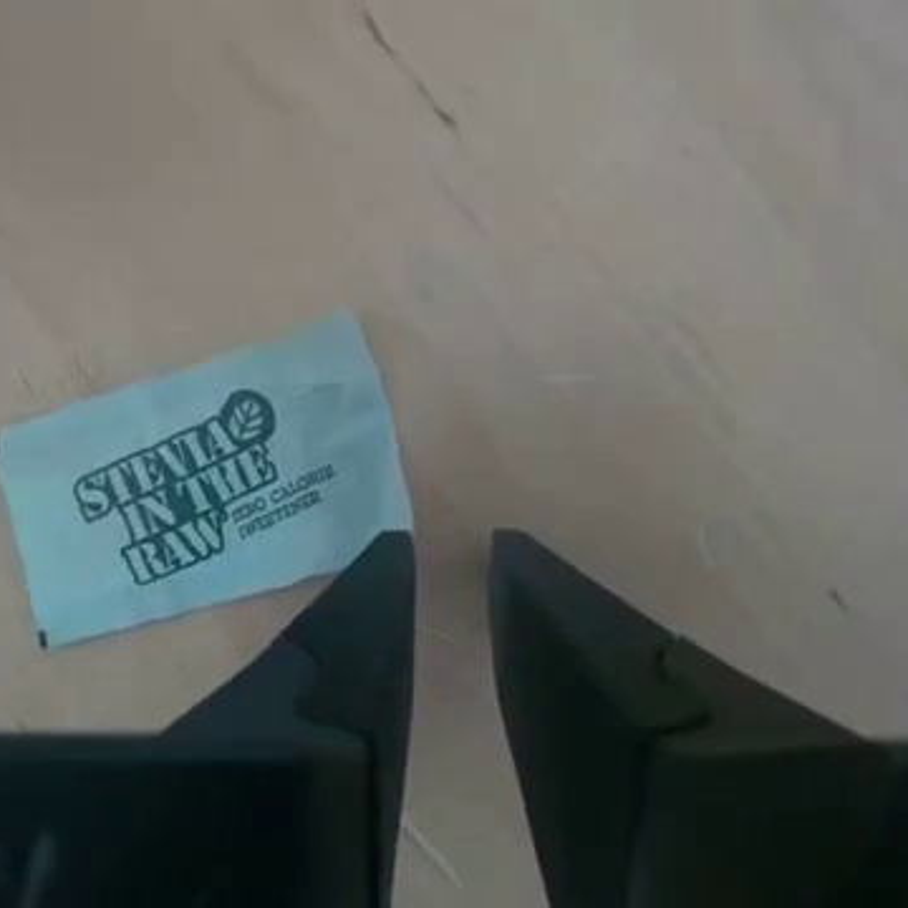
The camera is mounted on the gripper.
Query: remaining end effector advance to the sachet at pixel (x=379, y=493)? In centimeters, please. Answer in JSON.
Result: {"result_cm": 0.5}
